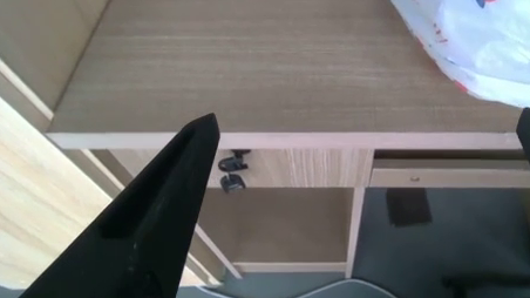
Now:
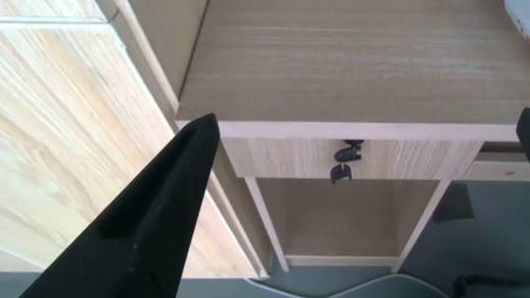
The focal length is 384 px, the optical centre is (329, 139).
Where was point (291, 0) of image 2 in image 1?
[187, 9]
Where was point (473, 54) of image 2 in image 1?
[360, 59]
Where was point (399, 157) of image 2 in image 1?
[294, 166]
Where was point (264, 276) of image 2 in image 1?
[215, 283]
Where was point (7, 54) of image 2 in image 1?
out of view
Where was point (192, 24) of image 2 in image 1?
[77, 35]
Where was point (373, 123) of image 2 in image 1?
[243, 131]
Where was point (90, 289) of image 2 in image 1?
on the gripper
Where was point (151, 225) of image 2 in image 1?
on the gripper
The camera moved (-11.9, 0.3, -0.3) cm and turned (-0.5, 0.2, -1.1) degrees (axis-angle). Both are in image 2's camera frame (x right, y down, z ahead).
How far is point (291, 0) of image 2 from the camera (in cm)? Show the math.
Match in image 1: (187, 9)
Lens distortion: small
Without the rotation = (187, 9) rotated by (0.5, -0.2, 1.1) degrees = (188, 2)
Shift in x = 188 - 291 = -103 px
Pixels from centre = 188 - 329 = -141 px
Depth = (focal length * move right - pixels from centre * move ahead) / shift = (384 * (-11.9) - (-141) * (-0.3)) / (-103) = (-4569.6 - 42.3) / (-103) = -4611.9 / (-103) = 44.8 cm
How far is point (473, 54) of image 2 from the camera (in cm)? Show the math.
Match in image 1: (360, 59)
Lens distortion: small
Without the rotation = (360, 59) rotated by (0.5, -0.2, 1.1) degrees = (360, 56)
Shift in x = 360 - 473 = -113 px
Pixels from centre = 360 - 329 = 31 px
Depth = (focal length * move right - pixels from centre * move ahead) / shift = (384 * (-11.9) - 31 * (-0.3)) / (-113) = (-4569.6 - (-9.3)) / (-113) = -4560.3 / (-113) = 40.4 cm
